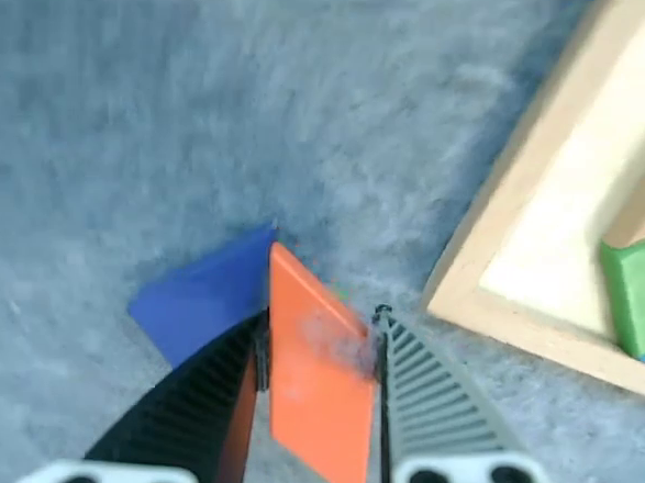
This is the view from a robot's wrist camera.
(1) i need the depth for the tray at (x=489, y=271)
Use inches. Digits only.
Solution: 5.4
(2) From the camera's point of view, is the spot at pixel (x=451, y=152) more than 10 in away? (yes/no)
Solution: no
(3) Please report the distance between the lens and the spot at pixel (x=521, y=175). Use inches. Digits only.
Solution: 4.8
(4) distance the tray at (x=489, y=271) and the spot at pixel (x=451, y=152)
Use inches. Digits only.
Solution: 1.4
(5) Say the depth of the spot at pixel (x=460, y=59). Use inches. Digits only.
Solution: 4.7
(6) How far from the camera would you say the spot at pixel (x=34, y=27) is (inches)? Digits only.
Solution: 4.5
